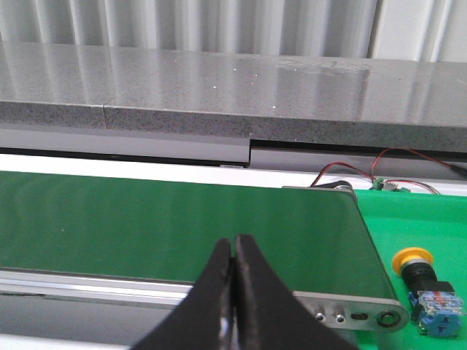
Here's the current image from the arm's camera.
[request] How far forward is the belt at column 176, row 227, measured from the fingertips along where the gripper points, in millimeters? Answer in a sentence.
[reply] The approach depth from the fingertips to the belt at column 176, row 227 is about 186 mm.
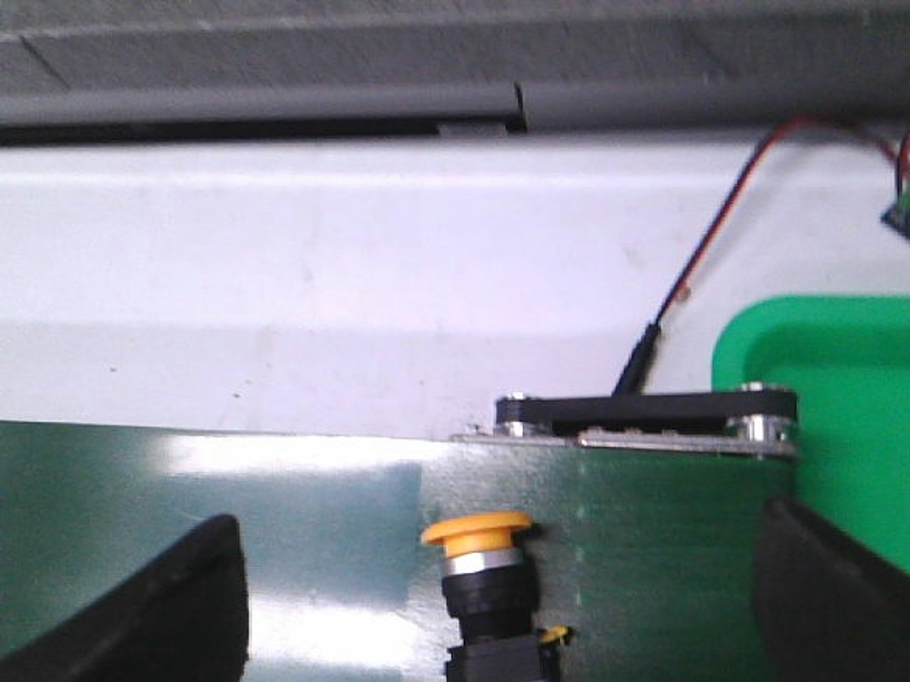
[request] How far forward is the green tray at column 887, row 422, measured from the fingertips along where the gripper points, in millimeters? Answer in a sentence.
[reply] The approach depth from the fingertips to the green tray at column 887, row 422 is about 209 mm.
